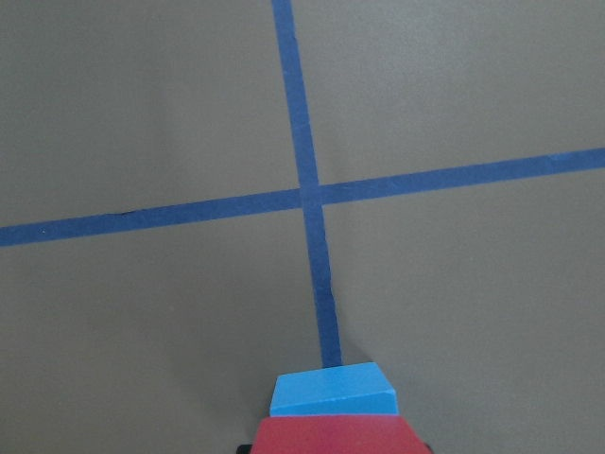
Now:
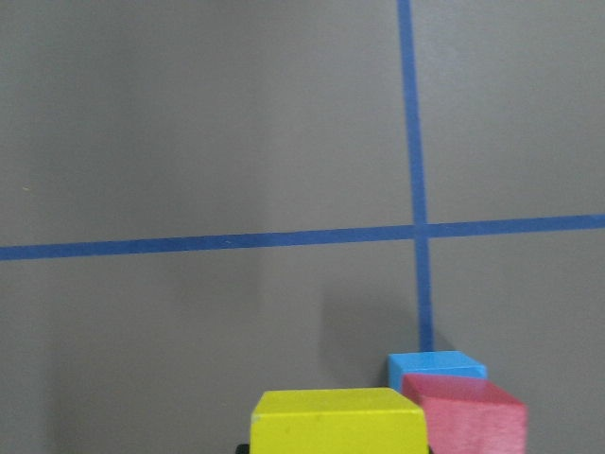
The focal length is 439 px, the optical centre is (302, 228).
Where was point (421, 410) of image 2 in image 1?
out of view
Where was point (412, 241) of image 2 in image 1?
[300, 211]
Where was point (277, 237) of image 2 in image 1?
[111, 220]
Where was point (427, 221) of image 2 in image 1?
[318, 182]
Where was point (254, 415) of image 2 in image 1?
out of view
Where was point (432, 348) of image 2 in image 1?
[340, 360]
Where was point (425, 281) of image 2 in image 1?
[322, 266]
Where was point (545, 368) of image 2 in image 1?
[498, 376]
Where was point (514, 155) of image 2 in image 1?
[436, 80]
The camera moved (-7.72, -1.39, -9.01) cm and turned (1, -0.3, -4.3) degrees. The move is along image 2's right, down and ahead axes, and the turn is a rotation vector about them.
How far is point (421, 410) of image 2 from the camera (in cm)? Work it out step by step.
Match in image 1: out of view, so can't triangulate
Depth ≈ 13.7 cm
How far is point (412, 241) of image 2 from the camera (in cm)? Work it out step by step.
Match in image 1: (300, 211)
Lens distortion: small
Without the rotation = (300, 211) rotated by (-1, 0.3, 4.3) degrees = (303, 219)
Disparity in x = 303 - 412 = -109 px
Pixels from centre = 303 - 302 = 1 px
Depth = (focal length * move right - pixels from centre * move ahead) / disparity = (439 * (-7.72) - 1 * (-9.01)) / (-109) = (-3389.08 - (-9.01)) / (-109) = -3380.07 / (-109) = 31.0 cm
